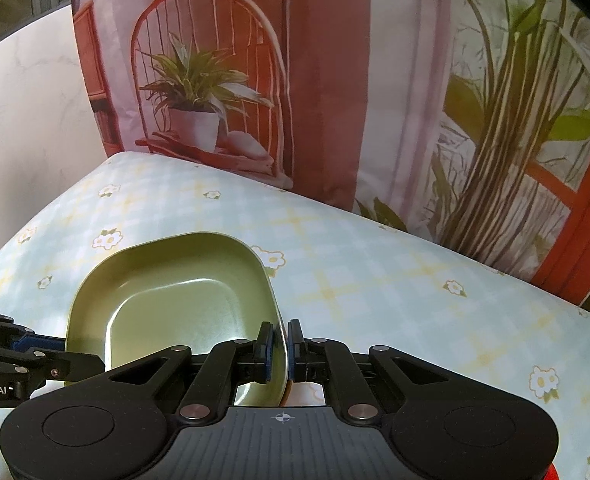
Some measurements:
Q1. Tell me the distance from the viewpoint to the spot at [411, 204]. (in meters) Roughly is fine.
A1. 0.37

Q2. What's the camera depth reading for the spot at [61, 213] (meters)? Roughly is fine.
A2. 0.36

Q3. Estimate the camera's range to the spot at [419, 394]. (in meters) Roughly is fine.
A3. 0.06

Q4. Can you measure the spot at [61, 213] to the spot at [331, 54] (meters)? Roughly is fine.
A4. 0.47

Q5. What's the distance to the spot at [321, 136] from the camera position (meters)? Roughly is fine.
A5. 0.39

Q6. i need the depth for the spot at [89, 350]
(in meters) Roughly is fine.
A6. 0.14

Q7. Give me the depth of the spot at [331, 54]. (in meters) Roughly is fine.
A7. 0.30

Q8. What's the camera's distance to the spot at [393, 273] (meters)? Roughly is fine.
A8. 0.27

